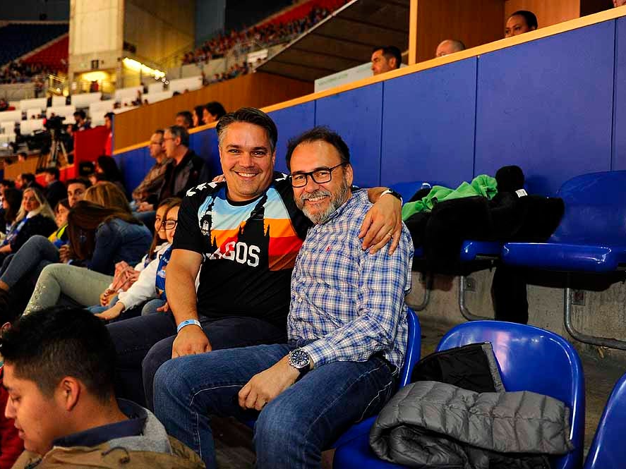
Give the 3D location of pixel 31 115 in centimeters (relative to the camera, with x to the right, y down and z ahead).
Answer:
(-872, -369, 1771)

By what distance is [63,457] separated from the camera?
86cm

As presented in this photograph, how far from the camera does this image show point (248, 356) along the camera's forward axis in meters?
1.43

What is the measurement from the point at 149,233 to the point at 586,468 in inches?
108

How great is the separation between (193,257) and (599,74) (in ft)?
6.13

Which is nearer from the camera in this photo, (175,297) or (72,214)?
(175,297)

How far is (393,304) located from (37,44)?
1038 inches

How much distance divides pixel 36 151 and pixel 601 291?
618 inches

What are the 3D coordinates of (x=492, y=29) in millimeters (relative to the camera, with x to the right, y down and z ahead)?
(1469, -1677, 4664)

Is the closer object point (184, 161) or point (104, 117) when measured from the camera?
point (184, 161)

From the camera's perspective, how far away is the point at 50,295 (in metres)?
2.93

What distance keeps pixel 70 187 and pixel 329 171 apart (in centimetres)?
393

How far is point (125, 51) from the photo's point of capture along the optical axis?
60.1 feet

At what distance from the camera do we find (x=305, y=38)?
6.05 m

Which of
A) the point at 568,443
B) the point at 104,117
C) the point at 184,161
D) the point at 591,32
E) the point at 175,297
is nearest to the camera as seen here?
the point at 568,443

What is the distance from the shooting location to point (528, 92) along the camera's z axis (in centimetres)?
269

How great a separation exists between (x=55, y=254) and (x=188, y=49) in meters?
17.8

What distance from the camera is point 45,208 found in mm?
4735

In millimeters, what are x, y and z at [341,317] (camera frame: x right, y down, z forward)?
(72, 206, 1414)

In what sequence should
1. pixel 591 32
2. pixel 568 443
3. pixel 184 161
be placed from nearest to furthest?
pixel 568 443, pixel 591 32, pixel 184 161

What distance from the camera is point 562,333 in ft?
8.84

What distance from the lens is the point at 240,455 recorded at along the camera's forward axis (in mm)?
1854

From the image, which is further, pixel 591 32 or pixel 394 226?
pixel 591 32
